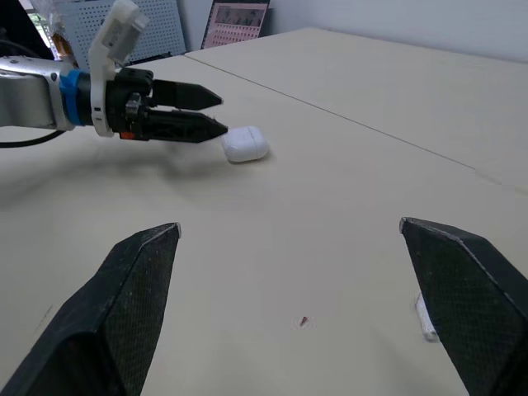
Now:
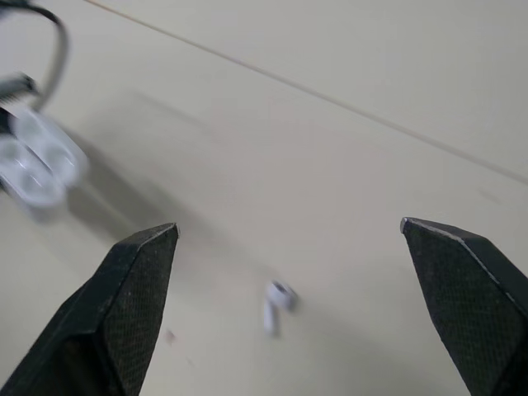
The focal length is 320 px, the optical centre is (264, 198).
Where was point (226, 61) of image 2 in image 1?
[320, 110]
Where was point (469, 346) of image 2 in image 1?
on the gripper
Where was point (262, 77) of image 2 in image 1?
[357, 125]
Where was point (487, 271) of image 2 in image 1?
on the gripper
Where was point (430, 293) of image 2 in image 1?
on the gripper
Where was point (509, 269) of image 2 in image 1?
on the gripper
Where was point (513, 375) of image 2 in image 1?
on the gripper
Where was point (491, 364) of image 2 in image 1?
on the gripper
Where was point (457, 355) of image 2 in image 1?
on the gripper
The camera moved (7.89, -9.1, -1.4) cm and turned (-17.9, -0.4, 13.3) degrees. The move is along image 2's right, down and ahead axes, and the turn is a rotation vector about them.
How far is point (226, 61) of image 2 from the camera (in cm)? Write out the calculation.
In image 1: (320, 110)
Lens distortion: small
Without the rotation = (320, 110) rotated by (17.9, 0.4, -13.3) degrees = (293, -25)
Shift in y = -25 - 61 = -86 px
Pixels from centre = -25 - 198 = -223 px
Depth = (focal length · move down - pixels from centre · move ahead) / shift = (320 · (-9.1) - (-223) · (-1.4)) / (-86) = (-2912 - 312.2) / (-86) = -3224.2 / (-86) = 37.5 cm
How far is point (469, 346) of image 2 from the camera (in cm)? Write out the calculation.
In image 1: it moves with the camera, so can't triangulate
Depth ≈ 7.0 cm
